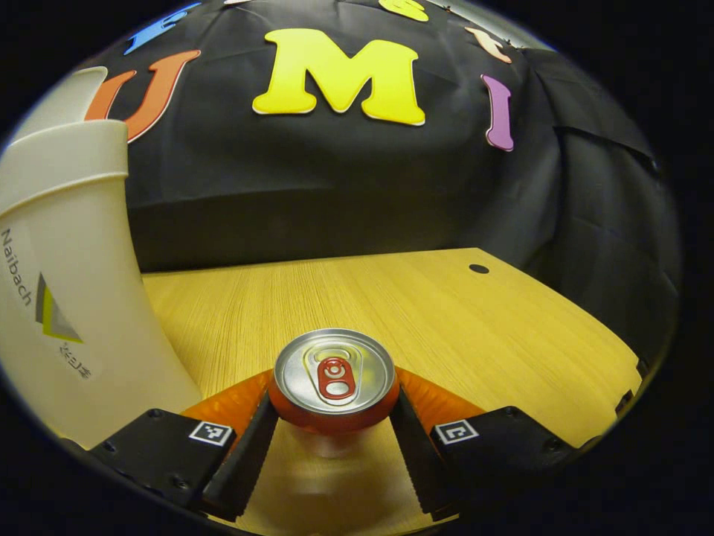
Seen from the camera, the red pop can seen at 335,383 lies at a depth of 0.10 m.
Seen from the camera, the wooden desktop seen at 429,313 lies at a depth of 0.36 m.
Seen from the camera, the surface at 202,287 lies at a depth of 0.37 m.
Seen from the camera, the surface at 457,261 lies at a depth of 0.56 m.
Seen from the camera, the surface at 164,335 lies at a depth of 0.14 m.
